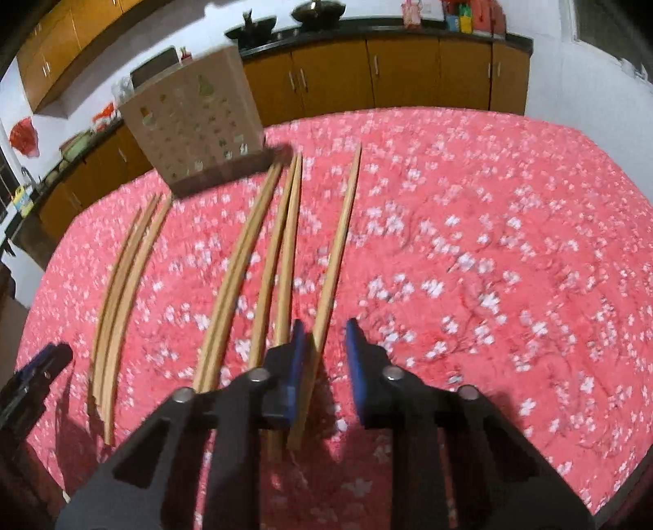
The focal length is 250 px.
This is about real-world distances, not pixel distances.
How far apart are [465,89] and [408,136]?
1422 mm

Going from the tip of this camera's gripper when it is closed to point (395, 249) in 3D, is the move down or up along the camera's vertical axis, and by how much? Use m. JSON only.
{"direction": "up", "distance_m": 0.047}

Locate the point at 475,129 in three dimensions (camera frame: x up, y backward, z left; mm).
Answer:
(185, -257, -202)

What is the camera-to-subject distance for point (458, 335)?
0.117 metres

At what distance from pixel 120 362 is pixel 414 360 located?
21.2 cm

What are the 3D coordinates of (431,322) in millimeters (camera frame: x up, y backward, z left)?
(-30, -125, -57)

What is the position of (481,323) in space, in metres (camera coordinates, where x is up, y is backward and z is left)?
(-0.032, -0.117, -0.087)

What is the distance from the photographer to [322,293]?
0.145m

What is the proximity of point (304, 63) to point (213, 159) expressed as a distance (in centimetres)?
113.8

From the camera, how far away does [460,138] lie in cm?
24.2

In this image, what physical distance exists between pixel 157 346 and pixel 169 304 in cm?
3.5

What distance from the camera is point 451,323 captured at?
0.122 meters

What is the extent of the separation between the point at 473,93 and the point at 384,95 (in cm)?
60.0

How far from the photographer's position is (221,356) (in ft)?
0.437

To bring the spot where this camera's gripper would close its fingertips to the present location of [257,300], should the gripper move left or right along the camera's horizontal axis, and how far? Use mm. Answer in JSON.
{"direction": "left", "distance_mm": 44}

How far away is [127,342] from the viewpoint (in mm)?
149

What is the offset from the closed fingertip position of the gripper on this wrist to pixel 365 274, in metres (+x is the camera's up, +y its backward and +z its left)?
(0.031, -0.022, -0.023)

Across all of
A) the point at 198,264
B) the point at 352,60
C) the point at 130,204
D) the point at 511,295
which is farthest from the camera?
the point at 352,60

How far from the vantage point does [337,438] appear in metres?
0.099

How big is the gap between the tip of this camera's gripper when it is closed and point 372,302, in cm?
3.2

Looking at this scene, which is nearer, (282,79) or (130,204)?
(130,204)

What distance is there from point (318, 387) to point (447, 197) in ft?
0.552

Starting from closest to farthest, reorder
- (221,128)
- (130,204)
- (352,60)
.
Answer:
(221,128) → (130,204) → (352,60)

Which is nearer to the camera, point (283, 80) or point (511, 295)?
point (511, 295)

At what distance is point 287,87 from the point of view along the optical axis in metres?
1.036

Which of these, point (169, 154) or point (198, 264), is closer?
point (198, 264)

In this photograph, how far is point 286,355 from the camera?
0.094 meters
